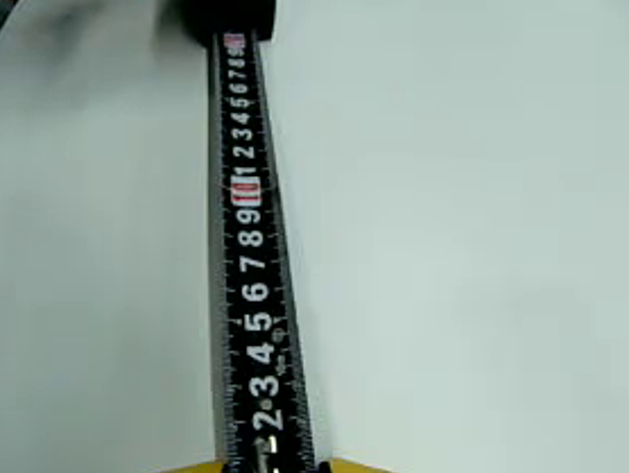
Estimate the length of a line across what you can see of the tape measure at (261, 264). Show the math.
Actual size ~ 2.4 cm
Edges: (214, 271), (288, 261)
Size in pixels = sqrt((288 - 214)**2 + (271 - 261)**2) = 75 px
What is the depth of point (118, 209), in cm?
17.9
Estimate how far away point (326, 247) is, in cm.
16.5
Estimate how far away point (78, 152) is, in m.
0.20
